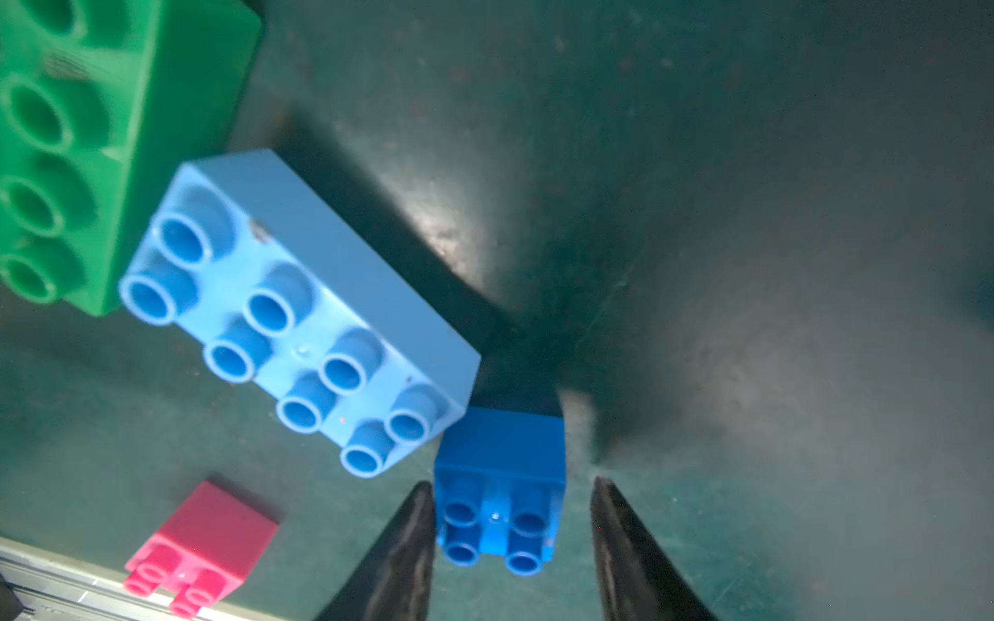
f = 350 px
As the image shows it, is the light blue brick at (250, 268) left or right of the blue square brick at (502, 454)? Left
Is a gripper opening of 2 centimeters wide enough to fit around the blue square brick at (502, 454)? No
To reach the blue square brick at (502, 454), which vertical direction in the picture must the light blue brick at (250, 268) travel? Down
Is the light blue brick at (250, 268) thinner than 2.2 centimeters across? No
